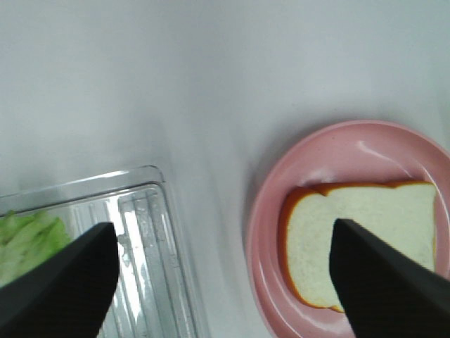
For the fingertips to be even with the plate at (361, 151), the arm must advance 0.180 m.
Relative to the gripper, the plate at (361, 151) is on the right.
